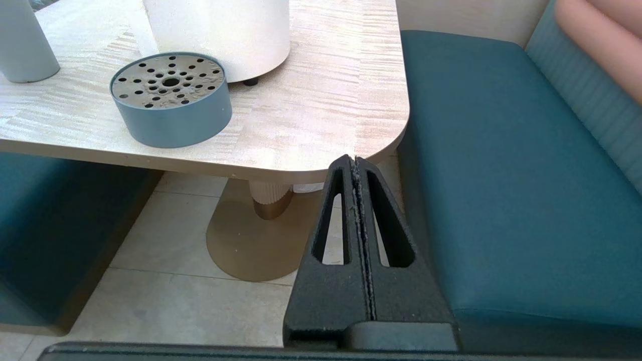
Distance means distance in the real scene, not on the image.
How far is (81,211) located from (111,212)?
13.2cm

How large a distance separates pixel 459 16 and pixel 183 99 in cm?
141.6

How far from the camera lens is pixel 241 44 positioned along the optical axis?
0.392 metres

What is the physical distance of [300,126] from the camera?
383 millimetres

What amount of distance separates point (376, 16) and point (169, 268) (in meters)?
0.940

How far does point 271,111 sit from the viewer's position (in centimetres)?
40.3

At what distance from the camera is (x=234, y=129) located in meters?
0.375

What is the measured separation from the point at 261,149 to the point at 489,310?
1.600 feet

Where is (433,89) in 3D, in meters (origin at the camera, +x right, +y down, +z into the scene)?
(0.355, -0.292, 1.036)

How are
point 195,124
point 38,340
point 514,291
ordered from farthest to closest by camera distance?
point 38,340
point 514,291
point 195,124

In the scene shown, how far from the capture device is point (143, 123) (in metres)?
0.316

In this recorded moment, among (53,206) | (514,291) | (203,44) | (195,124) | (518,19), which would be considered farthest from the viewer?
(518,19)

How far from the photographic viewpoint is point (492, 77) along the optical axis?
109.3 centimetres

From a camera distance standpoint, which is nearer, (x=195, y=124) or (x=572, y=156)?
(x=195, y=124)

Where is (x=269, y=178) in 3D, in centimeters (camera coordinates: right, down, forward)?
(-5.5, -0.3, 33.7)

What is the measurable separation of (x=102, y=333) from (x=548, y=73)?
1.679 meters

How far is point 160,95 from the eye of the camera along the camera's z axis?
331mm

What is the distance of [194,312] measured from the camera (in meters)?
0.946

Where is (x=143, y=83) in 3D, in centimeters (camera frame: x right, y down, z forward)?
(-19.0, -10.4, 34.3)

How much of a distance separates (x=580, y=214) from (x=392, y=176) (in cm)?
70.3

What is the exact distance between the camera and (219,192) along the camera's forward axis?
49.47 inches

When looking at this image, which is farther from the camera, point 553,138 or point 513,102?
point 513,102
